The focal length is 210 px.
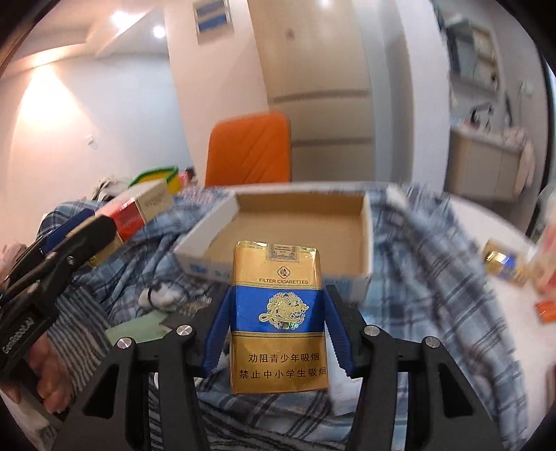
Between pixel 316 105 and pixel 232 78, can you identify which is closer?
pixel 316 105

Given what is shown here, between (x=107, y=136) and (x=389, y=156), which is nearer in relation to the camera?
(x=389, y=156)

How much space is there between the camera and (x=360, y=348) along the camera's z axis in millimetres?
69

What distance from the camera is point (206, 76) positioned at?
128.4cm

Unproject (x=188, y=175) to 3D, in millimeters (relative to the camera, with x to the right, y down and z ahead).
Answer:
(-1289, -856, 2817)

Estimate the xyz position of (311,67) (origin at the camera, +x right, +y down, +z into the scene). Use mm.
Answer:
(159, -787, 771)

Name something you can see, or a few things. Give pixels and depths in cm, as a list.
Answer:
- blue-gold soft pack (279, 318): 10.8 cm

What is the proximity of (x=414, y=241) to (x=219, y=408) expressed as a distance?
0.894 feet

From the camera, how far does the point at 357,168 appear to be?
1016 millimetres

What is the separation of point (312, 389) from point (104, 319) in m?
0.28

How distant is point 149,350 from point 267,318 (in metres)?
0.06

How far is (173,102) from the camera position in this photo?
2595 mm

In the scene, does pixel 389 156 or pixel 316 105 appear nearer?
pixel 316 105

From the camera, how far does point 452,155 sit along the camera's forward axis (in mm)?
929

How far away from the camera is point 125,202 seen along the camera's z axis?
0.12 metres

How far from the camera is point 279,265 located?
0.397ft

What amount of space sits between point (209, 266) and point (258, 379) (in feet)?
0.57

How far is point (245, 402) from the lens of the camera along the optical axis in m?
0.12
